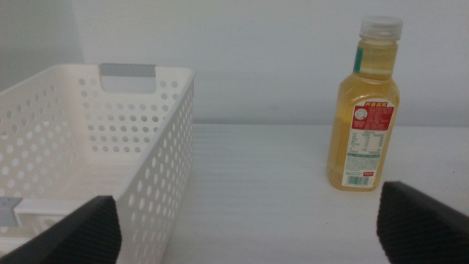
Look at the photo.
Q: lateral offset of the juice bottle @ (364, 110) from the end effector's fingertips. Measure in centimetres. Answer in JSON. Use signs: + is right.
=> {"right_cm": 13.5}
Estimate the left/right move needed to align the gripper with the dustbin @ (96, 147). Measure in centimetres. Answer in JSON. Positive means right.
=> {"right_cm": -19.1}
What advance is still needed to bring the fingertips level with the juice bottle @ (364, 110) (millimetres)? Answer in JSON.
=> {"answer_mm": 238}
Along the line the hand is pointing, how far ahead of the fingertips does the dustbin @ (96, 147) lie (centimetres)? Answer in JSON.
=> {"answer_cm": 31.6}
